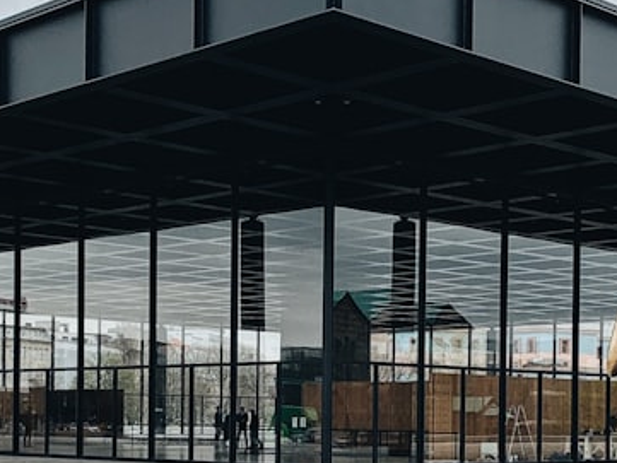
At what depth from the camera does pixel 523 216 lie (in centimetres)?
3569

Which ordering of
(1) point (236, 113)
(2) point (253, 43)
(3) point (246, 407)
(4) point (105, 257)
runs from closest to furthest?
1. (2) point (253, 43)
2. (1) point (236, 113)
3. (3) point (246, 407)
4. (4) point (105, 257)

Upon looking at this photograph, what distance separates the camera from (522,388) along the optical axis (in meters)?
33.9

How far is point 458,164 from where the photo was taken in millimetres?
30381

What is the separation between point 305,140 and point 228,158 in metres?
2.26

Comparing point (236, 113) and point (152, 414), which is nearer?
point (236, 113)

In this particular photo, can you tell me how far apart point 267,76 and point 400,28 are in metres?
3.99

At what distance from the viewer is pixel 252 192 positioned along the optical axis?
109ft

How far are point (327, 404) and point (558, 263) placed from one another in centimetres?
1082

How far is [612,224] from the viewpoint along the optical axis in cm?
3802

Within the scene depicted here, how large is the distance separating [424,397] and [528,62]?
11133mm

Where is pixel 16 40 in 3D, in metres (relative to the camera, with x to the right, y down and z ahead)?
(-5.11, -3.35, 24.67)

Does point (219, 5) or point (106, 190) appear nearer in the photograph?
point (219, 5)

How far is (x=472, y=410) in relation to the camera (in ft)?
106

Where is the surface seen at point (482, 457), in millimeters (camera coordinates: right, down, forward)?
(4072, 5267, 32642)

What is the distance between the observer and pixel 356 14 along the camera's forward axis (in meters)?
18.8

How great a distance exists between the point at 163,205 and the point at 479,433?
31.7 feet

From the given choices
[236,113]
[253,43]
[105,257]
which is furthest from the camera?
[105,257]

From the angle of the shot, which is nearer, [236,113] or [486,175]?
[236,113]

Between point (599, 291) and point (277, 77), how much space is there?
18.4 metres

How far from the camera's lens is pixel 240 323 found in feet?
104

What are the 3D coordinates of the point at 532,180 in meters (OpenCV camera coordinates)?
(5.23, -1.20, 32.67)

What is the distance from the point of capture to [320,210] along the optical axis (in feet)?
103
